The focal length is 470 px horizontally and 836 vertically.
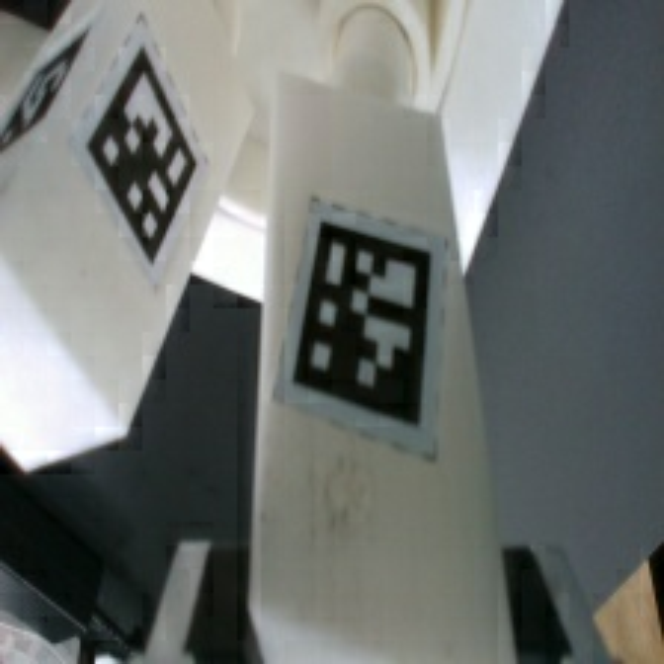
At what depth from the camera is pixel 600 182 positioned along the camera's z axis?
170mm

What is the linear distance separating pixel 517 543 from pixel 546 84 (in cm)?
17.8

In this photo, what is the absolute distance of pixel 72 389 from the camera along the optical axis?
0.317 feet

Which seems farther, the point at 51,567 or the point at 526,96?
the point at 51,567

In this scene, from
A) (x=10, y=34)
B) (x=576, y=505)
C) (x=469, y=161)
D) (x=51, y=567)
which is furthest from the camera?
(x=51, y=567)

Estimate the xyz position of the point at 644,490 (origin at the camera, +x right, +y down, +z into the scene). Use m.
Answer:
(0.161, 0.048, 0.245)

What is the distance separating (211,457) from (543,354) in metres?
0.189

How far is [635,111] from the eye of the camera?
0.514 feet

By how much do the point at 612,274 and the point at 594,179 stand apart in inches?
1.18

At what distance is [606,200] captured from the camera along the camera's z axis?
173 mm

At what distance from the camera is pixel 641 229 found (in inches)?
6.95

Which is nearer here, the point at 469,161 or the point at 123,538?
the point at 469,161

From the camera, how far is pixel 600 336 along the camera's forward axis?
20.2 cm

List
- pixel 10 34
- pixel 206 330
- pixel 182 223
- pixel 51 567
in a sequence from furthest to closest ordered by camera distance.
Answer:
pixel 51 567
pixel 206 330
pixel 10 34
pixel 182 223

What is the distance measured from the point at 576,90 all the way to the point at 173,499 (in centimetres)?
27.1

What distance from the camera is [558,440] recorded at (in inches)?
9.31

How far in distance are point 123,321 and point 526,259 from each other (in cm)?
15.2

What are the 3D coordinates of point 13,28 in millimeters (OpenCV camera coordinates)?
(-114, -59, 165)

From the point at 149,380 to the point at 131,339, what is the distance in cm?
16.8

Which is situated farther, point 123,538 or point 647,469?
point 123,538

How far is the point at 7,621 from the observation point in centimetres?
36.9

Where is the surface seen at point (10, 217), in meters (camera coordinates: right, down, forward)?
(-0.058, -0.011, 0.084)

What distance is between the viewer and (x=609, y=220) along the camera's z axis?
0.177 meters
